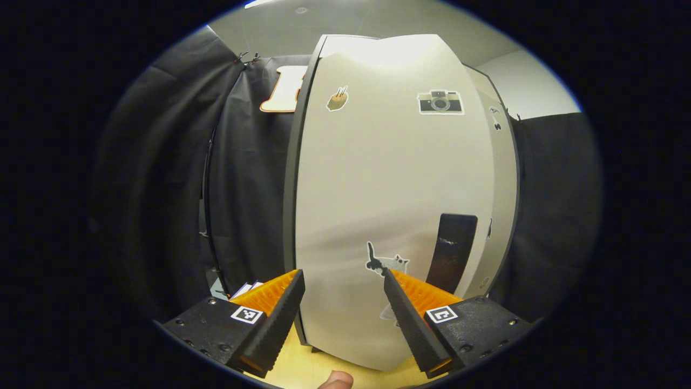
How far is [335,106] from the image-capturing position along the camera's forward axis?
8.58 inches

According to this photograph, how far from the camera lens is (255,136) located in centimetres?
57.3

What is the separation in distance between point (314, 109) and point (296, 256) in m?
0.266

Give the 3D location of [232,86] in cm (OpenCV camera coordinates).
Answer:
(-51.2, -57.5, 49.5)

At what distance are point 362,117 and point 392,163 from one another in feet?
0.266

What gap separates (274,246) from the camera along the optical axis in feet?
2.057

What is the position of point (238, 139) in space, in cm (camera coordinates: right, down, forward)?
(-42.6, -26.5, 55.8)

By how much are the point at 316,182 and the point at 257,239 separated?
1.739ft

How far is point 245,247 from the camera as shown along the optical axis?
59.4 cm

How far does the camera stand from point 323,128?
8.95 inches

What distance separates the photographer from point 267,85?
54.5 centimetres

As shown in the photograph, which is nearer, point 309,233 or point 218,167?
point 309,233

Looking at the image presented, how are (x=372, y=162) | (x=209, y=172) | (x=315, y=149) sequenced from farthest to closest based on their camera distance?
1. (x=209, y=172)
2. (x=315, y=149)
3. (x=372, y=162)

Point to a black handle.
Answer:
[451, 251]

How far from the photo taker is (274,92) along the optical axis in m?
0.545

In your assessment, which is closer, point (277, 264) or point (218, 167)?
point (218, 167)

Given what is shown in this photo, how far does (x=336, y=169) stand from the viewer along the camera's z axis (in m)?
0.219

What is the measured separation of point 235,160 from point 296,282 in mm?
634
